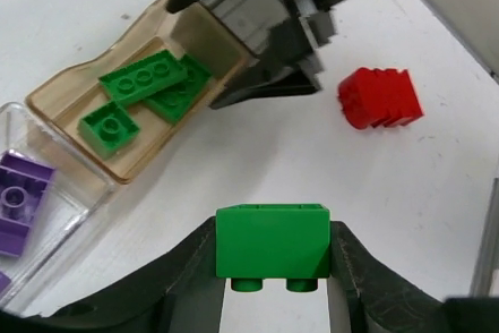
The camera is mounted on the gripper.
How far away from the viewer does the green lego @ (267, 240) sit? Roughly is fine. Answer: The green lego @ (267, 240) sits about 13 centimeters away.
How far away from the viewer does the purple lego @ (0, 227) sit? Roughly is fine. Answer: The purple lego @ (0, 227) sits about 26 centimeters away.
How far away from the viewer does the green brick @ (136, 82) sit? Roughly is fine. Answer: The green brick @ (136, 82) sits about 37 centimeters away.
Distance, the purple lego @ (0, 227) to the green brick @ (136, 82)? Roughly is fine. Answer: I get 16 centimeters.
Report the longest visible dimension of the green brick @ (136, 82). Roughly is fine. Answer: Estimated 7 centimeters.
